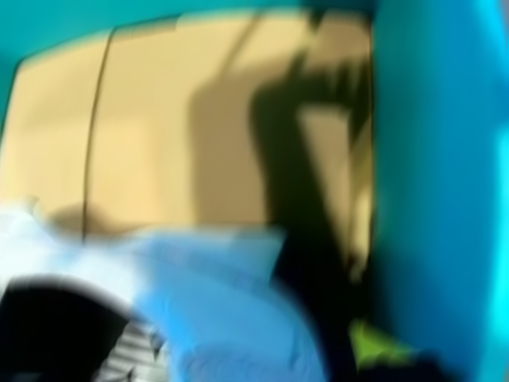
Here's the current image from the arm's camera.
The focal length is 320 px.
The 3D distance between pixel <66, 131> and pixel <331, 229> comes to 22.9 cm.
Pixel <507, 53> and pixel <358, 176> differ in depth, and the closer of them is pixel <507, 53>.
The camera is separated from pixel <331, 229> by 19.0 cm.
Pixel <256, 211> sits 19.8 cm from the camera.
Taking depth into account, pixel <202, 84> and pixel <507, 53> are 19.3 cm apart.
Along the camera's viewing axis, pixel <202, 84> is 21.5 cm out.
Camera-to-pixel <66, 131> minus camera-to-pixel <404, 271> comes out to 11.4 cm.
